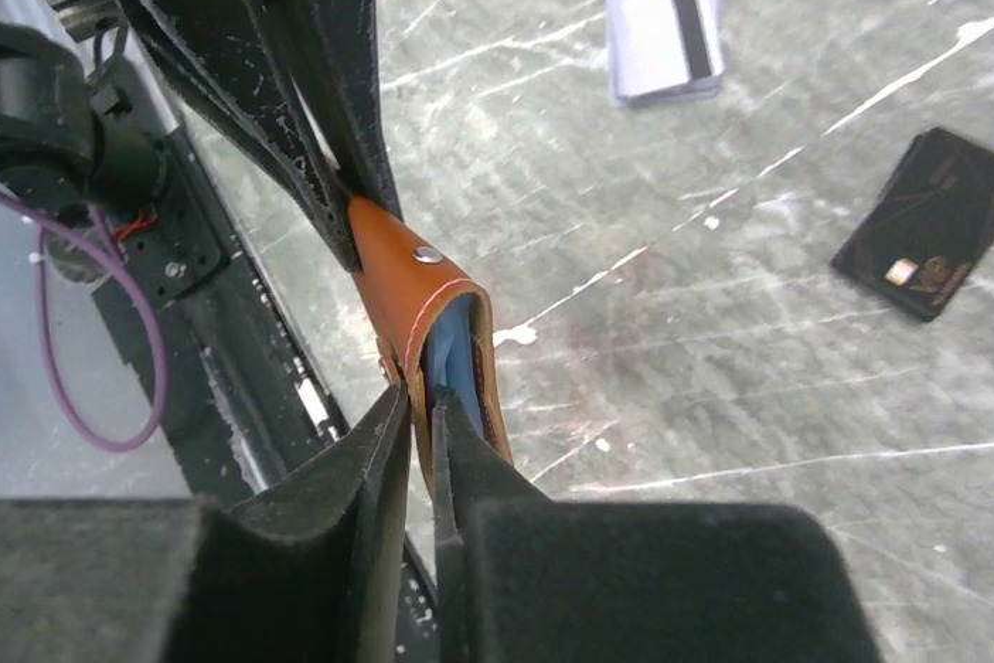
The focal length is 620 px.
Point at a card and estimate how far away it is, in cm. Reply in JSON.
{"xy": [960, 189], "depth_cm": 31.2}
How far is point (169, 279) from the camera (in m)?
0.445
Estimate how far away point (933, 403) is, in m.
0.315
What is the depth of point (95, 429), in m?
0.460
